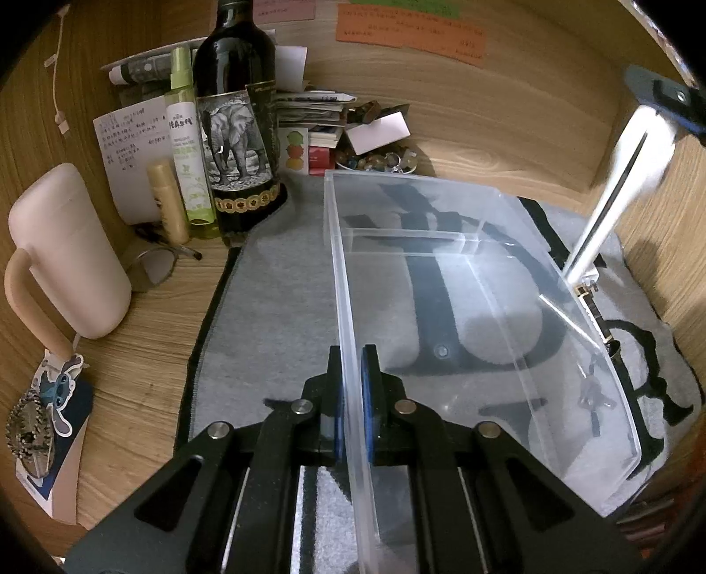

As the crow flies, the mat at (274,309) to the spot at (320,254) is 70 mm.
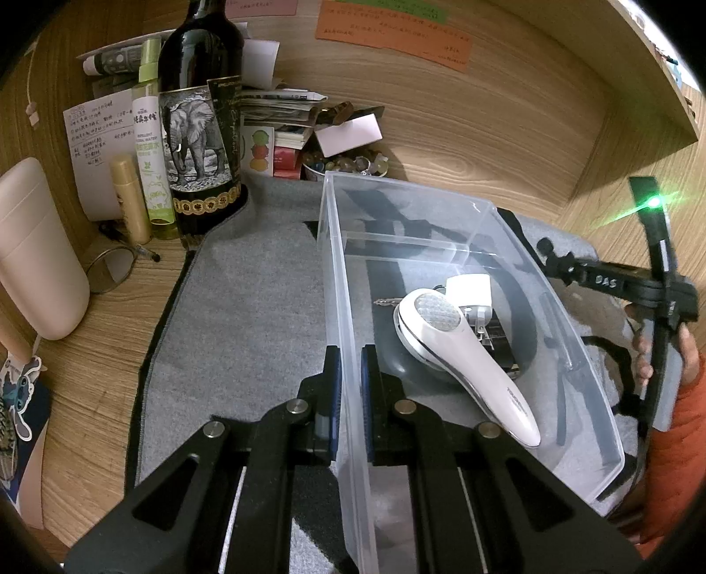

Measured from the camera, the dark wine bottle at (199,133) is 152 mm away.
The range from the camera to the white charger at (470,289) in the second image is 190 mm.
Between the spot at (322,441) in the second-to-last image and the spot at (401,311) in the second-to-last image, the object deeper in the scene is the spot at (401,311) in the second-to-last image.
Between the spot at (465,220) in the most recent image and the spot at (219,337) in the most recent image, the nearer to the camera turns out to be the spot at (219,337) in the most recent image.
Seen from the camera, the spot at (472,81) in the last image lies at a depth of 278 mm.
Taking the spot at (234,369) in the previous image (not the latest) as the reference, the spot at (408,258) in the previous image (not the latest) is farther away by 85 mm.
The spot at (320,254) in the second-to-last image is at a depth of 247 mm.
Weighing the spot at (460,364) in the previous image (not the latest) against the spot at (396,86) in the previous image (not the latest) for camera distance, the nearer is the spot at (460,364) in the previous image (not the latest).
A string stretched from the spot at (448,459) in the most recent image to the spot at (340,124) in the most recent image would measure 301 mm.
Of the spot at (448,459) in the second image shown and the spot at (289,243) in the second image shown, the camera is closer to the spot at (448,459) in the second image shown.
